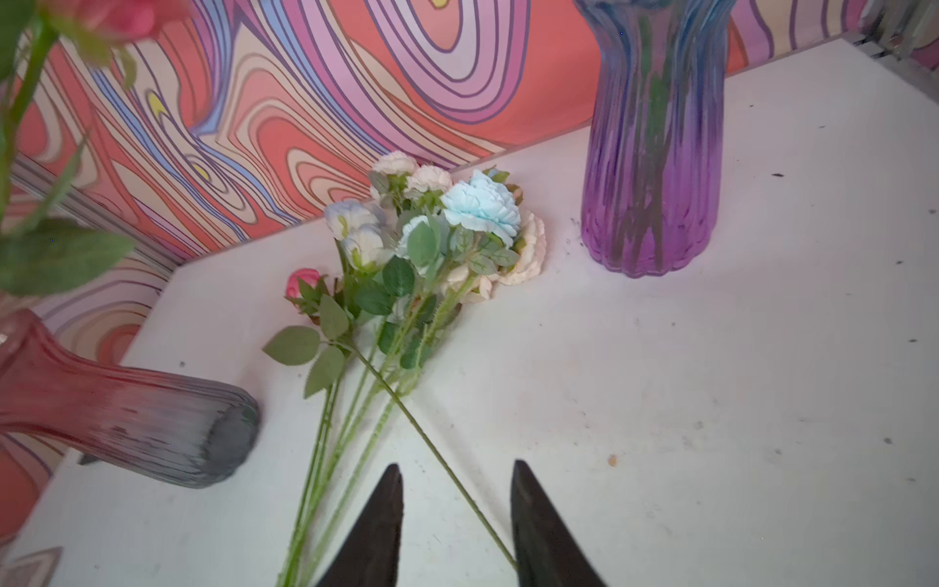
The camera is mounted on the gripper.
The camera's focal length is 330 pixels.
<question>For the green stem at 353,349 to stay on its side of the gripper but get farther away, must it move right or left in the camera's view?</question>
<answer>left</answer>
<question>If the aim is to nudge the green stem at 353,349 so it ends up nearer the pink vase at 171,426, should the gripper contact the green stem at 353,349 on its left or right side from the camera's perspective?</question>
<answer>right</answer>
<question>Which way must the camera pan, left or right, for the pink vase at 171,426 to arrive at the middle of the frame?</question>
<answer>left</answer>
